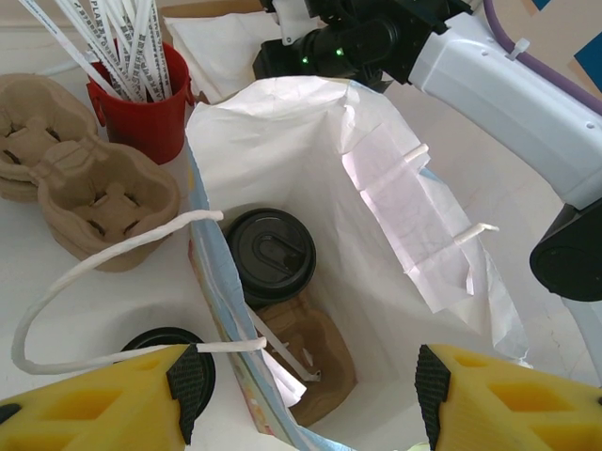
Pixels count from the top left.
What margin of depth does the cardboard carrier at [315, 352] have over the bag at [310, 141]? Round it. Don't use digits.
Ten centimetres.

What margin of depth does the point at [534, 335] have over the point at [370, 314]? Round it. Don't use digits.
Twenty centimetres.

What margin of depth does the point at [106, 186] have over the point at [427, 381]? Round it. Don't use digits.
Twenty-nine centimetres.

